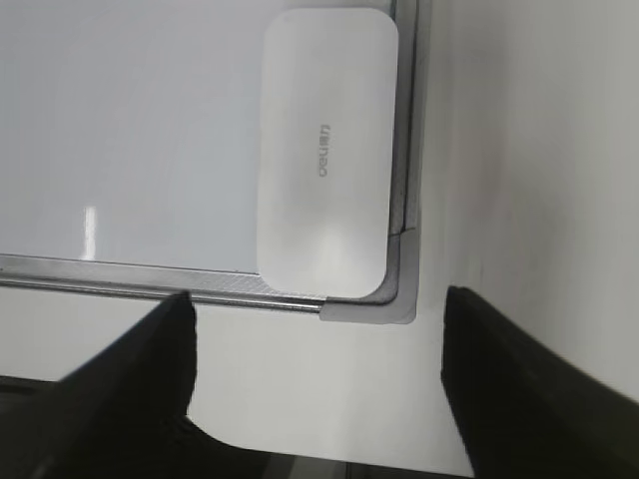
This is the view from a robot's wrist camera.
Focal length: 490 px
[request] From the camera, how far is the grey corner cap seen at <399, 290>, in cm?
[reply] 24.1 cm
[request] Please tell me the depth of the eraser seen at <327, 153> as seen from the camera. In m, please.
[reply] 0.230 m
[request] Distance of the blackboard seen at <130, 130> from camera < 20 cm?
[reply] no
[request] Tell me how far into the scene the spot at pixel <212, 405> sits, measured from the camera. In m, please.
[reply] 0.271 m
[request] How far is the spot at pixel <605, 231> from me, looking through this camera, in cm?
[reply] 23.9 cm
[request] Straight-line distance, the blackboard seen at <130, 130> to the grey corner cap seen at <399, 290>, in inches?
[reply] 6.6 in
